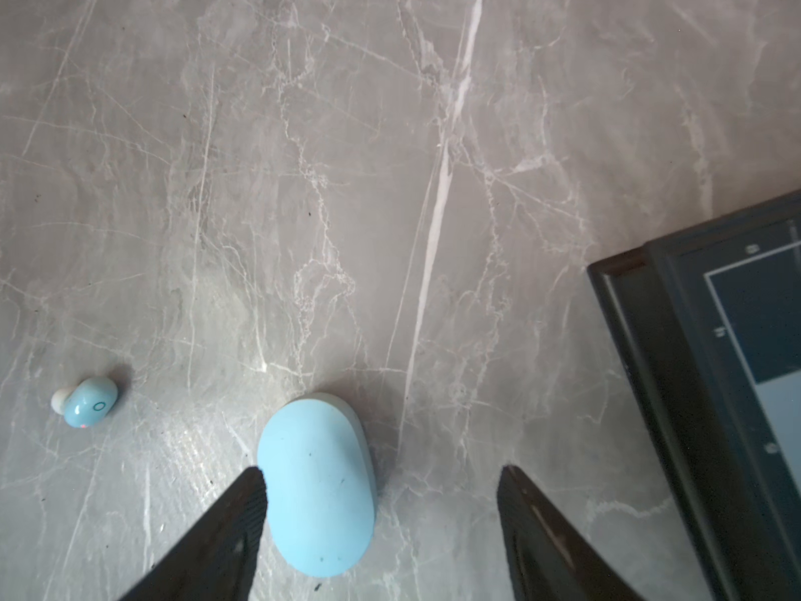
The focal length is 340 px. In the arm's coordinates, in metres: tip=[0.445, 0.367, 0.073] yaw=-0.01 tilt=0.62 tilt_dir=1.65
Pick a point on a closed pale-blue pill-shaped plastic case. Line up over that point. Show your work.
Closed pale-blue pill-shaped plastic case: pixel (318, 484)
Going straight down, the gripper lands at: (385, 432)
Offset right in the picture ≈ -0.024 m
Offset up in the picture ≈ -0.013 m
Picture right, in the arm's axes = (cos(yaw), sin(yaw)) = (cos(-0.01), sin(-0.01)) = (1.000, -0.010)
Picture up, in the arm's axes = (-sin(yaw), cos(yaw)) = (0.010, 1.000)
Move = offset right × picture right + offset up × picture up = -0.024 × (1.000, -0.010) + (-0.013) × (0.010, 1.000) = (-0.024, -0.013) m
Target = tip + move = (0.445, 0.367) + (-0.024, -0.013) = (0.421, 0.354) m
Distance to move = √((-0.024)² + (-0.013)²) = 0.027 m
Lined up to begin with (within 0.02 m)? 0.027 ≥ 0.02, so no
